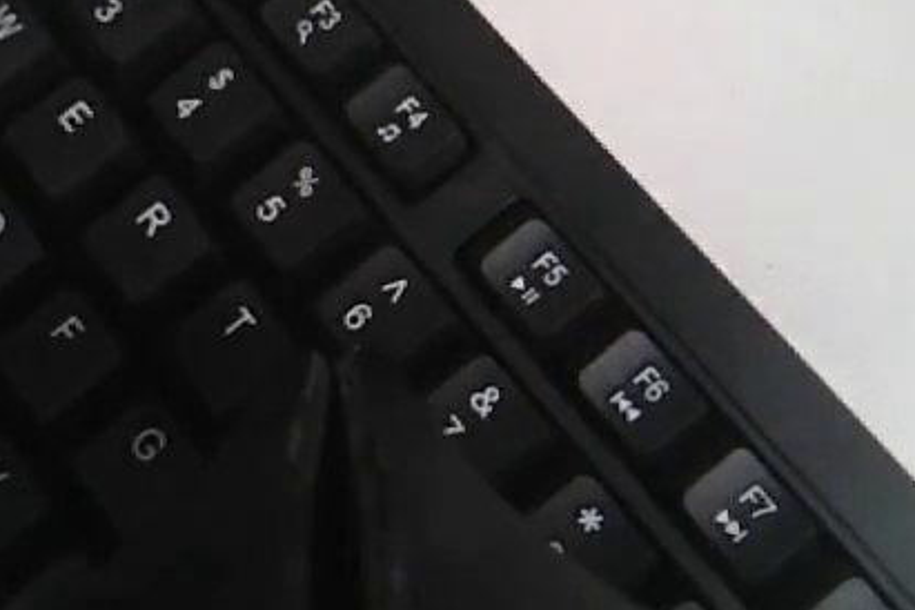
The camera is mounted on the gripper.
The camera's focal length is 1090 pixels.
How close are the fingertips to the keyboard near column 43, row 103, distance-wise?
2.8 inches
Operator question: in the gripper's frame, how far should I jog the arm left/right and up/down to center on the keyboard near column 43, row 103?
1.6 inches to the left, then 1.1 inches up
